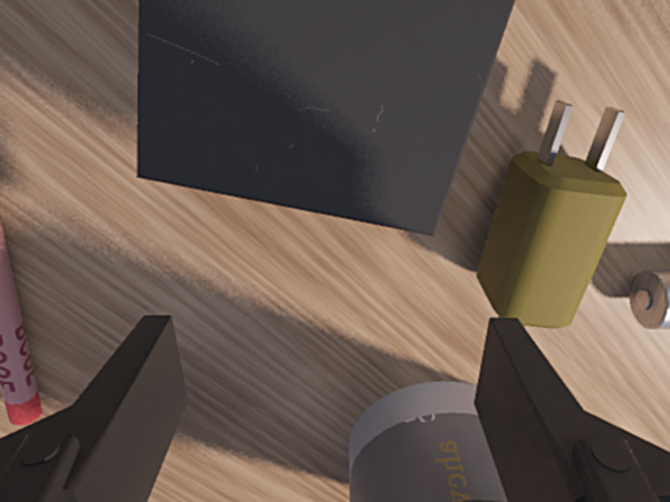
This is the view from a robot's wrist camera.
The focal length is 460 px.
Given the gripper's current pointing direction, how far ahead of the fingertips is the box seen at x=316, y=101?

That'd be 12 millimetres.

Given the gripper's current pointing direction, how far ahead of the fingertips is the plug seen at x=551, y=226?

That'd be 26 millimetres.

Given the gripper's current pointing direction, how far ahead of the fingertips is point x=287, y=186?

That'd be 12 millimetres.

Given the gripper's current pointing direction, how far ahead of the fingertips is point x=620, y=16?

That'd be 54 millimetres.

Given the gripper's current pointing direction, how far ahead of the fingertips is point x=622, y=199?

That'd be 27 millimetres.

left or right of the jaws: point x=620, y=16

Hmm, right.

